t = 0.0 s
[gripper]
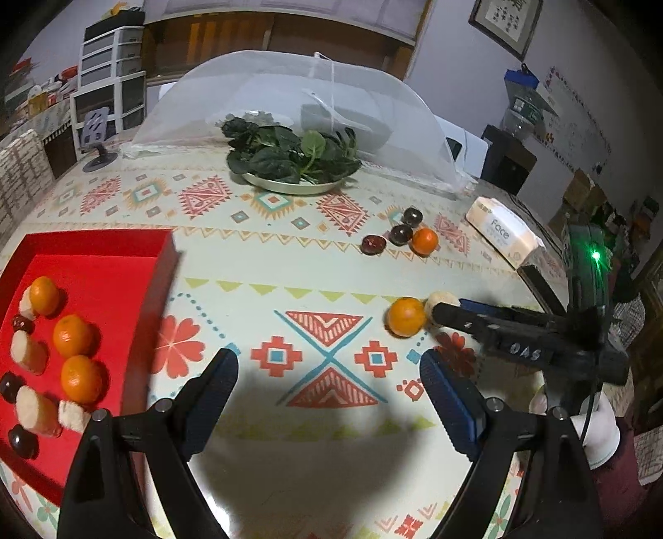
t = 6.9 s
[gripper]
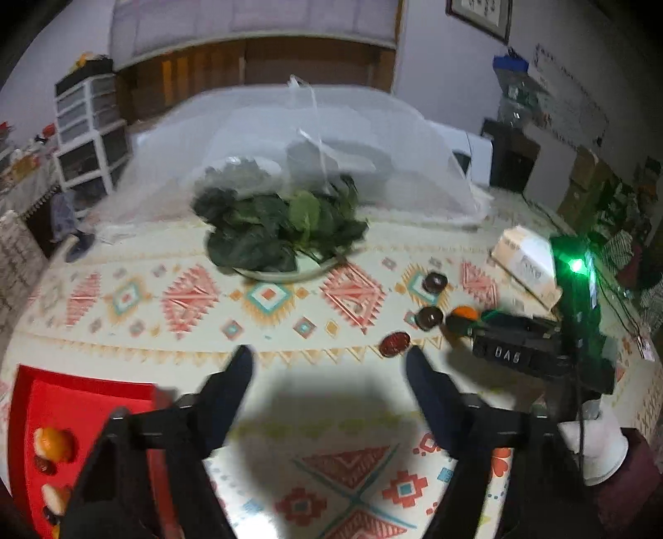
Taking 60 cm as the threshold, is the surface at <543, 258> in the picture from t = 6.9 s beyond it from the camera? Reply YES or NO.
NO.

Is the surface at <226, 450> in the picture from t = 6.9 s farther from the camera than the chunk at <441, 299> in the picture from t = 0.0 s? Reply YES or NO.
NO.

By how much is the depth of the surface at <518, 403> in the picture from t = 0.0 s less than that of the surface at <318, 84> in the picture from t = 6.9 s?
87.2 cm.

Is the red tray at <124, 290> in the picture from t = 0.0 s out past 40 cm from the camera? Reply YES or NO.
NO.

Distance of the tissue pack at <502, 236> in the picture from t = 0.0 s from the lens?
Approx. 35.7 cm.

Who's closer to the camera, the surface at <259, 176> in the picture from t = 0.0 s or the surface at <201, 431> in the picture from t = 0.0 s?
The surface at <201, 431> in the picture from t = 0.0 s.

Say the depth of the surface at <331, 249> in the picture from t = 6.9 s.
Approx. 27.7 cm.

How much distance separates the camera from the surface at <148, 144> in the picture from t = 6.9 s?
Approx. 29.9 cm.

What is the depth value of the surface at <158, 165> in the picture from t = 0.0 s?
Approx. 31.4 cm.

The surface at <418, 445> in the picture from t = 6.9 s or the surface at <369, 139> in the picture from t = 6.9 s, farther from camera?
The surface at <369, 139> in the picture from t = 6.9 s.

